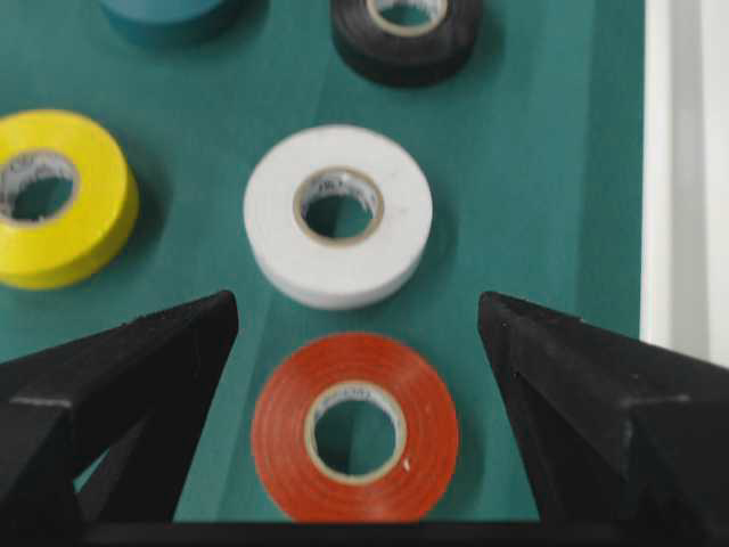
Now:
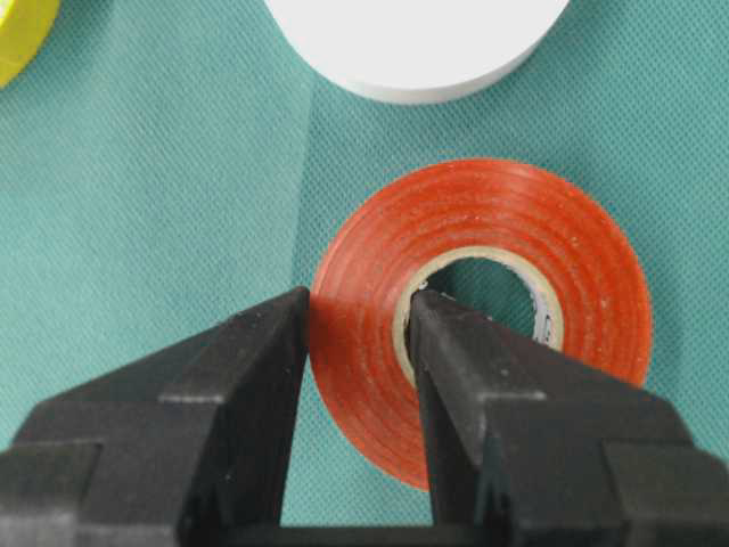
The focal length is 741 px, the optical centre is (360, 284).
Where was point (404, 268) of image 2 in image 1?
[315, 389]
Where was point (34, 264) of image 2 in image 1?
hidden
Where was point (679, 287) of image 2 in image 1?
[485, 428]
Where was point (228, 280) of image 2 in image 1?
hidden
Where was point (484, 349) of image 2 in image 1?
on the gripper
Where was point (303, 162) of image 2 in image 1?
[261, 336]
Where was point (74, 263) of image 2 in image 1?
hidden
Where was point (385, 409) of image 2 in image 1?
[295, 474]
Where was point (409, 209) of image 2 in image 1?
[321, 356]
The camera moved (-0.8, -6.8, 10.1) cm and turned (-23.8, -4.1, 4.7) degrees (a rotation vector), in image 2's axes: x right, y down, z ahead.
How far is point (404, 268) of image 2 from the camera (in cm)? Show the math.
Match in image 1: (315, 389)
Lens distortion: small
Without the rotation = (315, 389) rotated by (23.8, 4.1, -4.7) degrees = (364, 77)
Disparity in y = 77 - 268 = -191 px
Pixels from centre = 77 - 284 = -207 px
Depth = (focal length * move down - pixels from centre * move ahead) / disparity = (741 * (-6.8) - (-207) * 10.1) / (-191) = (-5038.8 - (-2090.7)) / (-191) = -2948.1 / (-191) = 15.4 cm
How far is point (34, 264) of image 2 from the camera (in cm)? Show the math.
Match in image 1: hidden, so can't triangulate
Depth by eye ≈ 18.3 cm
